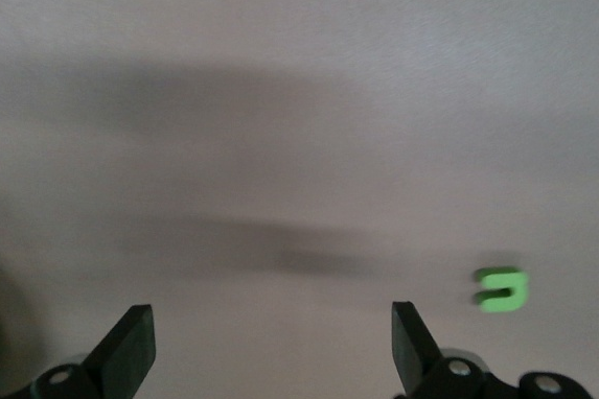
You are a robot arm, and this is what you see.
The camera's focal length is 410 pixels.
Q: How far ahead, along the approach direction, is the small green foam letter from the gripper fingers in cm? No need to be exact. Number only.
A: 5
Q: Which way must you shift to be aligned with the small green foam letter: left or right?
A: right
